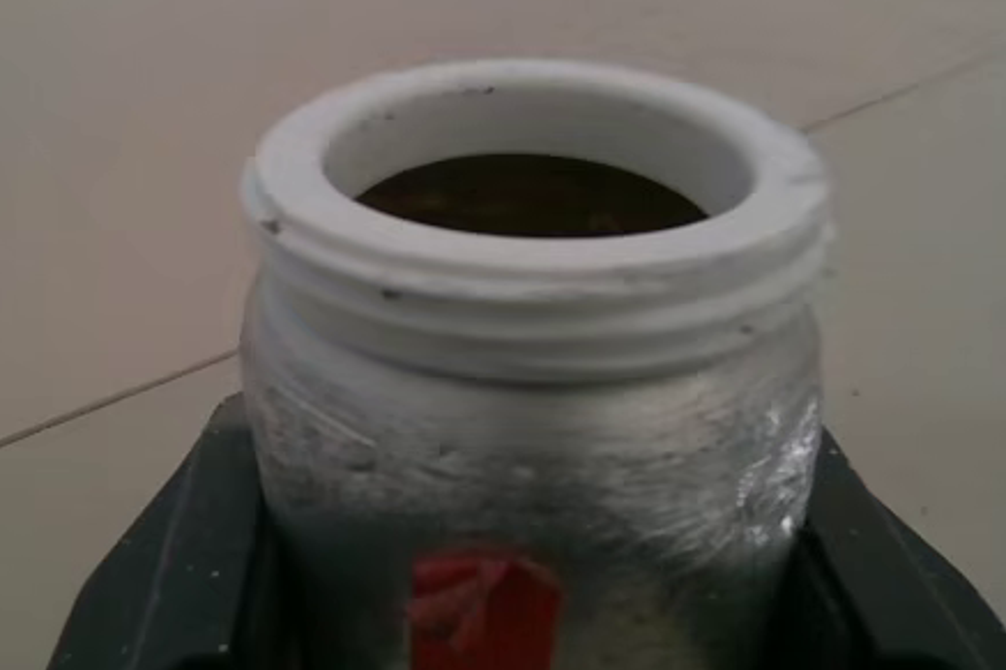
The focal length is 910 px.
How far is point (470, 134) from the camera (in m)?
0.072
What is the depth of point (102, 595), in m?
0.062
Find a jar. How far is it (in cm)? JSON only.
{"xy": [583, 408], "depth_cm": 5.4}
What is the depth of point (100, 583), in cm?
6.3
